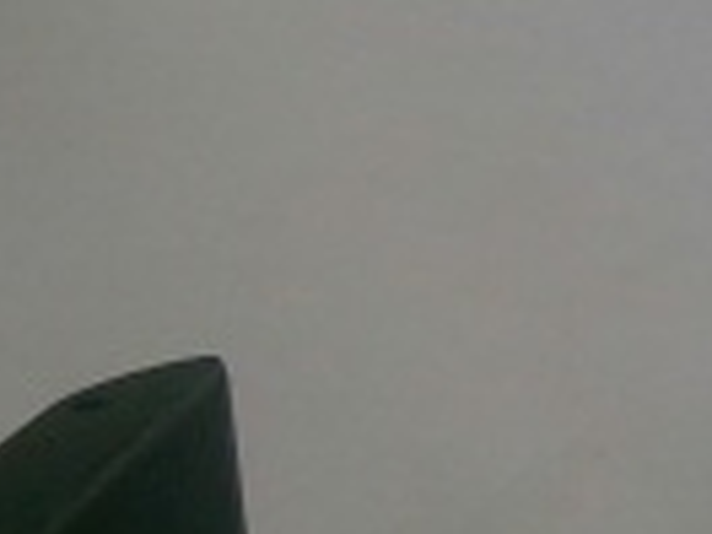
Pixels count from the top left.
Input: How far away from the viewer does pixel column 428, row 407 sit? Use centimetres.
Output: approx. 20.3 cm
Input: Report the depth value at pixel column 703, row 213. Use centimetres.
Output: approx. 22.4 cm
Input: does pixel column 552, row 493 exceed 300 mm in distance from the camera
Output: no
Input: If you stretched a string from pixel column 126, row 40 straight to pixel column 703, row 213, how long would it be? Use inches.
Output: approx. 6.2 in
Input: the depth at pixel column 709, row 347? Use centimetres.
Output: approx. 19.9 cm
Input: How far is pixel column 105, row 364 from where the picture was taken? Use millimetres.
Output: approx. 228 mm
